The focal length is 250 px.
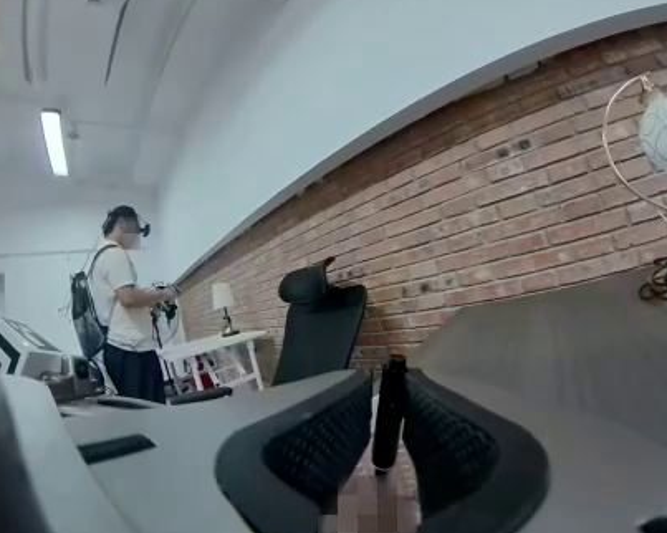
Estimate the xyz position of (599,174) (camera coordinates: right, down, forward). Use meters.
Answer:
(0.710, -0.247, 0.412)

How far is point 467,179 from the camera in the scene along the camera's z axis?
700 millimetres

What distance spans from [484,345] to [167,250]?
3.870 metres

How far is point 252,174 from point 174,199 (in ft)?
6.760

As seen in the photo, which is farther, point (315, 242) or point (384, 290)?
point (315, 242)

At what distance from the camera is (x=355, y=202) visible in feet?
3.455

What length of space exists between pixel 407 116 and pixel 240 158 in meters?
1.162

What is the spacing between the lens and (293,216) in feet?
4.499

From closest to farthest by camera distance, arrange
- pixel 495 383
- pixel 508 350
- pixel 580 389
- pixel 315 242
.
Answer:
1. pixel 580 389
2. pixel 495 383
3. pixel 508 350
4. pixel 315 242

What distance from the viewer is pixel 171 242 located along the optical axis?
3090 mm

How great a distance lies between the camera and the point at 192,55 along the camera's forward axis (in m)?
1.773

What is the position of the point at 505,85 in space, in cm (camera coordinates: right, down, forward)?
(52.6, -58.7, 55.8)

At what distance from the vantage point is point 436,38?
0.579 meters

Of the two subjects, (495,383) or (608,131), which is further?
(608,131)

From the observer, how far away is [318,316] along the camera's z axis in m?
1.046

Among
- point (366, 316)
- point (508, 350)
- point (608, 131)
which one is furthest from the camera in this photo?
point (366, 316)

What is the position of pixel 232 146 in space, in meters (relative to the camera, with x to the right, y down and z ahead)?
(-0.716, -0.801, 1.601)

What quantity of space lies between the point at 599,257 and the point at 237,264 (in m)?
2.082

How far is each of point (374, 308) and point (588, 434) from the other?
0.909 meters

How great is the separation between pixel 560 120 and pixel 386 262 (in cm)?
78.0

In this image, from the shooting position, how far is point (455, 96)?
632mm

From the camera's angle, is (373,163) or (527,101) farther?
(373,163)

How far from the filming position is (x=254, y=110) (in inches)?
54.54
